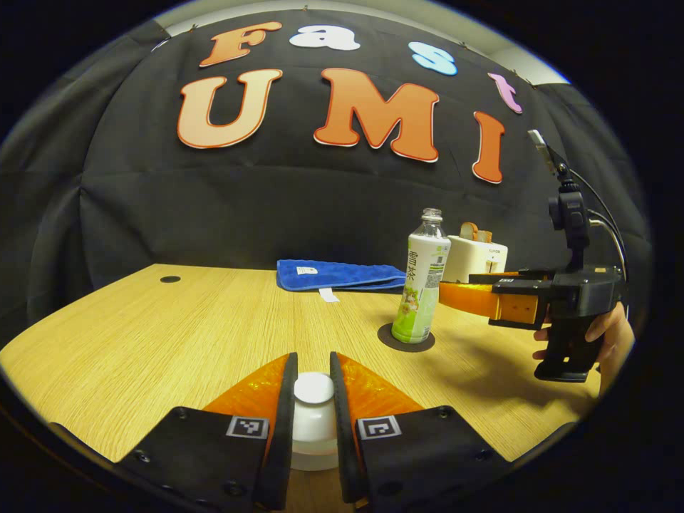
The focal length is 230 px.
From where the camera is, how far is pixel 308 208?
0.638 metres

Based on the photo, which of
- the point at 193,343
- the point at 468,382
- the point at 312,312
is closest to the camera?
the point at 468,382

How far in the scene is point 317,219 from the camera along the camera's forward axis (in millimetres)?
653

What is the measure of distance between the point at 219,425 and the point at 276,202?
24.75 inches

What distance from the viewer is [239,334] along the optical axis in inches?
12.63

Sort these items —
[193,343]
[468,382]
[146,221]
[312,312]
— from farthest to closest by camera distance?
[146,221], [312,312], [193,343], [468,382]

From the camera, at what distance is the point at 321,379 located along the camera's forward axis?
113 mm

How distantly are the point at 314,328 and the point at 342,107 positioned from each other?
661 millimetres

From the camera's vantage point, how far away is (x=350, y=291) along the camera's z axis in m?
0.584

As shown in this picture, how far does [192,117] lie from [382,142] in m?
0.582

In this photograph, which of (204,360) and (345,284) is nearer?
(204,360)

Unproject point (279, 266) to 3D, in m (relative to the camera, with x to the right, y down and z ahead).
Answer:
(-0.179, 0.034, 0.639)

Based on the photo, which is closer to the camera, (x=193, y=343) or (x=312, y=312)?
(x=193, y=343)

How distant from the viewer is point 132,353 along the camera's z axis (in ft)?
0.612

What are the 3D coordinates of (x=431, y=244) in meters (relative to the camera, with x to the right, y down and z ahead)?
(0.120, -0.019, 0.288)

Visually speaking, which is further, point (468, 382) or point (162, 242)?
point (162, 242)

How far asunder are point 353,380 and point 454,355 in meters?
0.276

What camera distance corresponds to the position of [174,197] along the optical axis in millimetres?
525

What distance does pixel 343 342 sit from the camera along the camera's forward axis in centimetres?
34.0

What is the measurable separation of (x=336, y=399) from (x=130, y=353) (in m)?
0.312

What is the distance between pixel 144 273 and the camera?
0.485 metres

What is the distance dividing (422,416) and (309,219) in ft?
2.057

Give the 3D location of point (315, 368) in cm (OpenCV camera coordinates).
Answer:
(-3.1, 16.7, 26.7)
